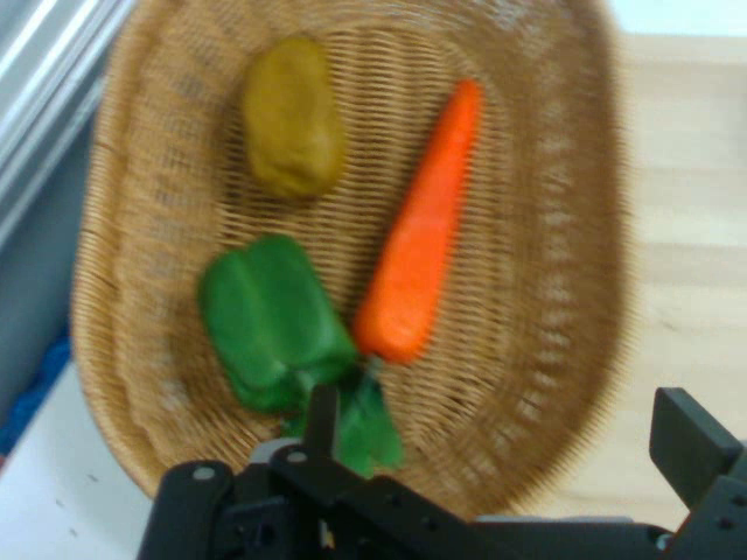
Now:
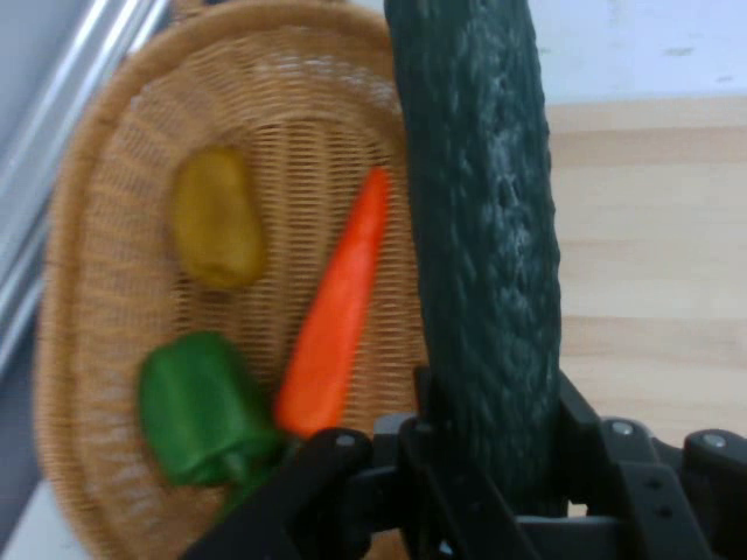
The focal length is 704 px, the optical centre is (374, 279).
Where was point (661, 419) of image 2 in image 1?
out of view
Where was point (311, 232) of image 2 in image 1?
[383, 147]
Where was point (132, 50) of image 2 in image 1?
out of view
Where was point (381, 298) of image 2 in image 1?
[460, 217]
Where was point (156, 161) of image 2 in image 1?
[209, 58]
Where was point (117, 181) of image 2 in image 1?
[168, 71]
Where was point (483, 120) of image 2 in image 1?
out of view
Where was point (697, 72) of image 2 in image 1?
out of view
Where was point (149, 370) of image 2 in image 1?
[218, 273]
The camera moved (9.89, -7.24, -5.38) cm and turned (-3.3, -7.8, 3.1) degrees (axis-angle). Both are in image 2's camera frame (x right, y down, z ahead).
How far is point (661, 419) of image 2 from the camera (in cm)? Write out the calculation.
In image 1: out of view, so can't triangulate
Depth by eye ≈ 40.9 cm
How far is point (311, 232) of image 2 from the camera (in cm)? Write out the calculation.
In image 1: (383, 147)
Lens distortion: small
Corrected for the turn = (383, 147) rotated by (3.3, 7.8, -3.1) degrees = (472, 100)
Disparity in x = 472 - 311 = 161 px
Pixels from centre = 472 - 374 = 98 px
Depth = (focal length · move right - pixels from centre · move ahead) / disparity = (704 · 9.89 - 98 · (-5.38)) / 161 = (6962.56 - (-527.24)) / 161 = 7489.8 / 161 = 46.5 cm
